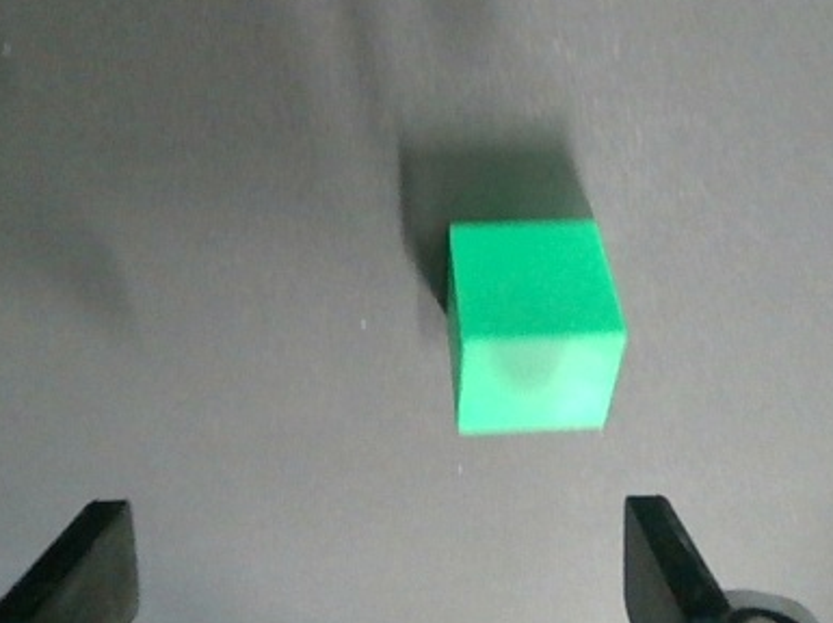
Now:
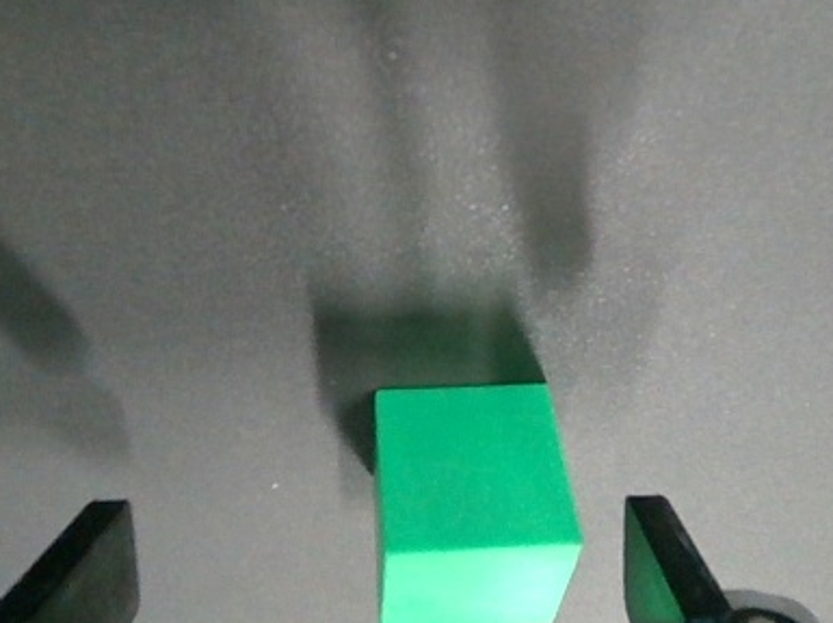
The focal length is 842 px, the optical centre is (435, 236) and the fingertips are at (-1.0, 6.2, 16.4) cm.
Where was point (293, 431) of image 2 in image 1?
[379, 269]
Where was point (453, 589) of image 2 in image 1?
[520, 381]
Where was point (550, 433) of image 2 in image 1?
[598, 255]
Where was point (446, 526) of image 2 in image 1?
[513, 322]
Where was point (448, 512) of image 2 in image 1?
[514, 308]
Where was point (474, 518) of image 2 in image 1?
[537, 313]
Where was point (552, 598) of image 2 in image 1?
[603, 395]
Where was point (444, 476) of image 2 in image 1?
[510, 288]
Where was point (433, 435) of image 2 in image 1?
[499, 261]
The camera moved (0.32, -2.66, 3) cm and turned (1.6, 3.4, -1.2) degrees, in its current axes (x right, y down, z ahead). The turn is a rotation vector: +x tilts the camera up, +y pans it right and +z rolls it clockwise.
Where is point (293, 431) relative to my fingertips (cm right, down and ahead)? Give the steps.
Match in image 1: (379, 269)
Lens distortion: small
Without the rotation = (379, 269) rotated by (-1.6, -3.4, 1.2) degrees = (328, 291)
Shift in y = 291 - 431 = -140 px
Pixels from centre = 291 - 236 = 55 px
Depth = (focal length · move down - pixels from centre · move ahead) / shift = (842 · (-2.66) - 55 · 3) / (-140) = (-2239.72 - 165) / (-140) = -2404.72 / (-140) = 17.2 cm
Right of the camera = (x - centre x) · depth / focal length = (293 - 435) · 17.2 / 842 = -2.9 cm
Down from the camera = (y - centre y) · depth / focal length = (431 - 236) · 17.2 / 842 = 4.0 cm
Offset = (right, down, depth) - fingertips = (-2.9, 4.0, 17.2) - (-1.0, 6.2, 16.4) = (-1.9, -2.2, 0.8) cm
Would the fingertips close on that exact spot? no
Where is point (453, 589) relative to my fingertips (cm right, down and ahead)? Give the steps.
Match in image 1: (520, 381)
Lens distortion: small
Without the rotation = (520, 381) rotated by (-1.6, -3.4, 1.2) degrees = (467, 406)
Shift in y = 406 - 589 = -183 px
Pixels from centre = 406 - 236 = 170 px
Depth = (focal length · move down - pixels from centre · move ahead) / shift = (842 · (-2.66) - 170 · 3) / (-183) = (-2239.72 - 510) / (-183) = -2749.72 / (-183) = 15.0 cm
Right of the camera = (x - centre x) · depth / focal length = (453 - 435) · 15.0 / 842 = 0.3 cm
Down from the camera = (y - centre y) · depth / focal length = (589 - 236) · 15.0 / 842 = 6.3 cm
Offset = (right, down, depth) - fingertips = (0.3, 6.3, 15.0) - (-1.0, 6.2, 16.4) = (1.3, 0.1, -1.4) cm
Would the fingertips close on that exact spot? yes
